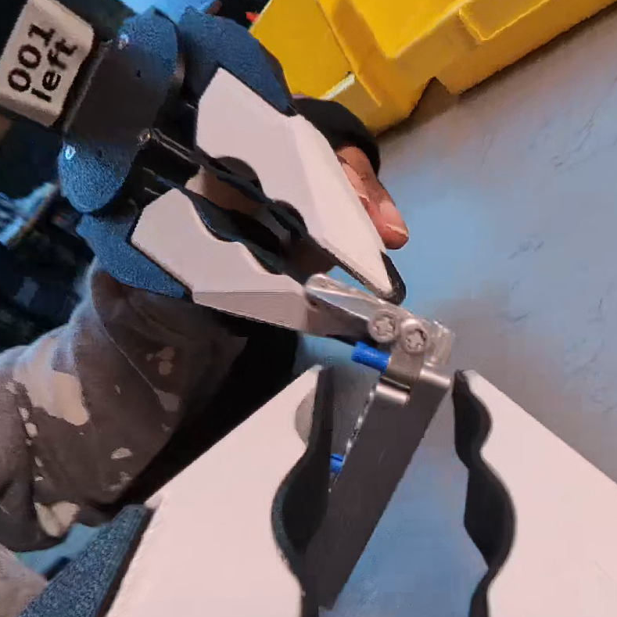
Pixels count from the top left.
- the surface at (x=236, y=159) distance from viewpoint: 216 millimetres
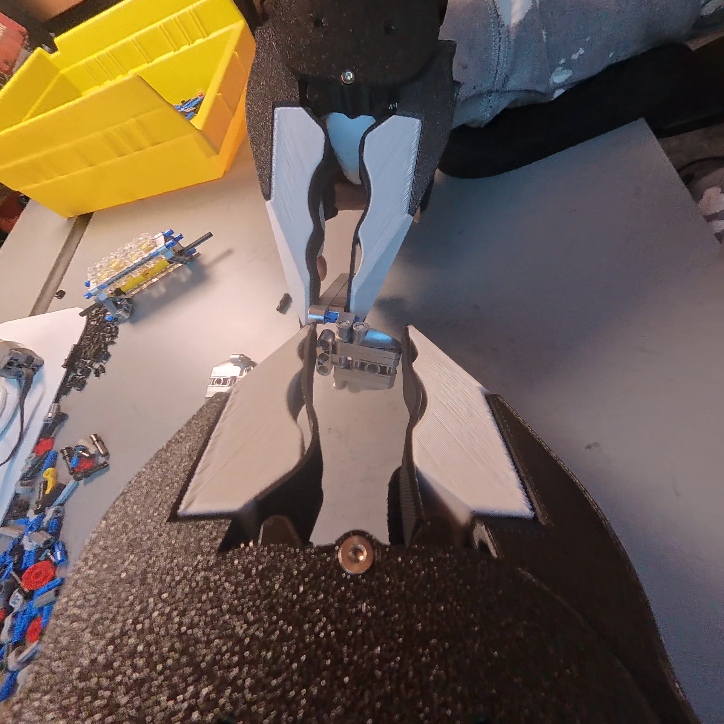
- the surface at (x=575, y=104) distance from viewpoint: 214 millimetres
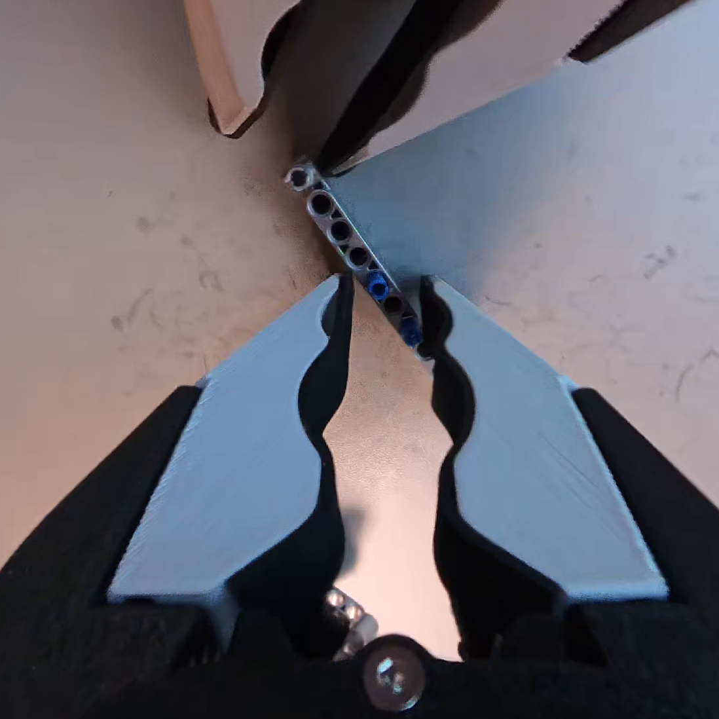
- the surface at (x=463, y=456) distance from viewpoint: 82 millimetres
